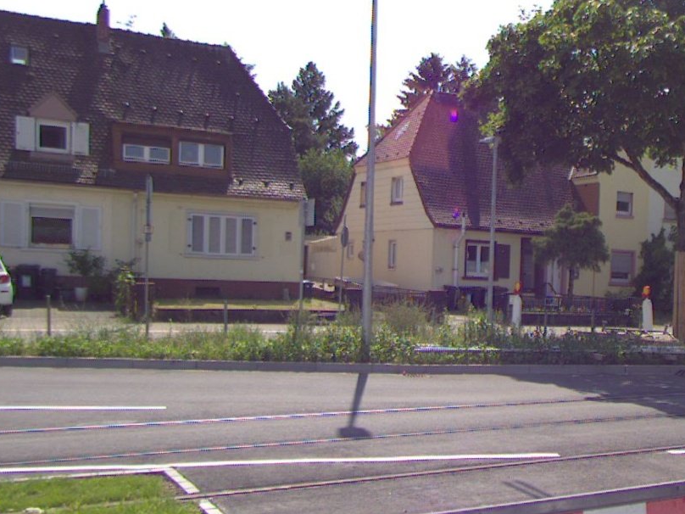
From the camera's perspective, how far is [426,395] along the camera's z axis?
11032 millimetres

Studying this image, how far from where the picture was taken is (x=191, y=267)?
29250 mm

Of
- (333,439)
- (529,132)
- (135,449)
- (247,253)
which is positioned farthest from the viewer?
(247,253)

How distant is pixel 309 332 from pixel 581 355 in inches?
206

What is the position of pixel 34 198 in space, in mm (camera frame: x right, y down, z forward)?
(-9440, -1680, 27788)

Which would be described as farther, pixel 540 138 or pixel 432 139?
pixel 432 139

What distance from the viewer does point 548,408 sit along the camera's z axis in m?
10.4

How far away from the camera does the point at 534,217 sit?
34632 millimetres

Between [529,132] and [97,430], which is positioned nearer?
[97,430]

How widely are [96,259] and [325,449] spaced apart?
71.4ft

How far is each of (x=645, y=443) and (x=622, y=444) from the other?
0.37m

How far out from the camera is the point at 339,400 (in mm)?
10636

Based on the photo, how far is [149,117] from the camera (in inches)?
1205

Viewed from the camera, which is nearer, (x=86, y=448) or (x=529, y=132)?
(x=86, y=448)

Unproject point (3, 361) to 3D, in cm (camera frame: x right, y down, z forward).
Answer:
(-517, 159, 1373)

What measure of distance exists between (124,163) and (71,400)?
19934mm

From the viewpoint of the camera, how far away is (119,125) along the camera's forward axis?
95.1 ft

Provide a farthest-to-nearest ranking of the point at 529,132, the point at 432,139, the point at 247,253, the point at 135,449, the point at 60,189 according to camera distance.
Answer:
1. the point at 432,139
2. the point at 247,253
3. the point at 60,189
4. the point at 529,132
5. the point at 135,449

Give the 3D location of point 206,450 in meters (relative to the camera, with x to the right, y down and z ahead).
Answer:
(-1.17, 1.64, 7.46)

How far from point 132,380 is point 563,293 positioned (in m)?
23.5

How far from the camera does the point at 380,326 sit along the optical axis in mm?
16411

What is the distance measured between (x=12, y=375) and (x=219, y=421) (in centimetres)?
436

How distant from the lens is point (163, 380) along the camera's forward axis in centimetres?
1206
